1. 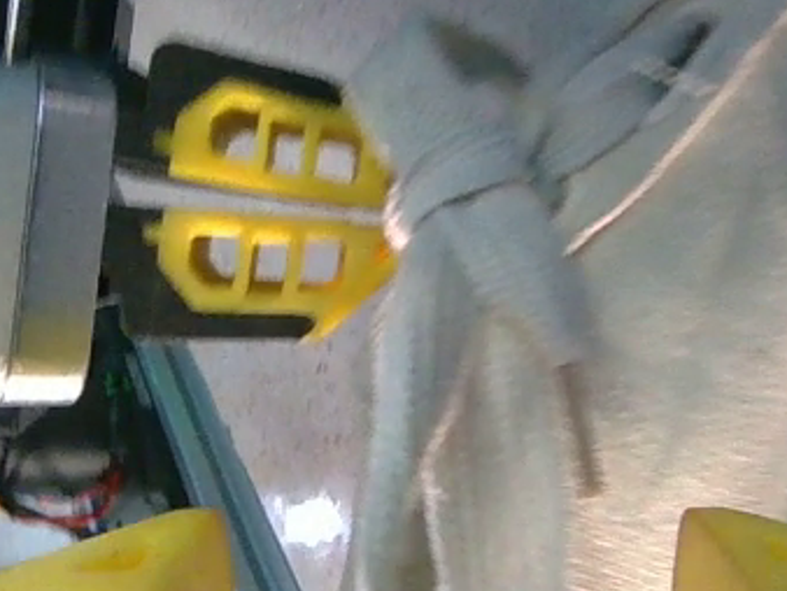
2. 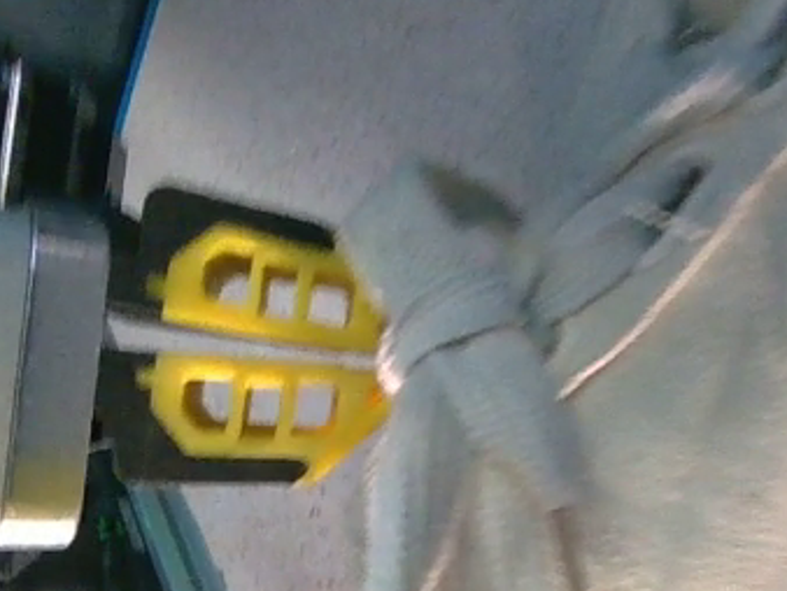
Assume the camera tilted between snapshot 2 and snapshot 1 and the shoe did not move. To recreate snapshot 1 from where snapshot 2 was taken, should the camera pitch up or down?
Down

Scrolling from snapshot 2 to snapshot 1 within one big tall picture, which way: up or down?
Down

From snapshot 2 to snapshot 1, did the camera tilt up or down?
Down

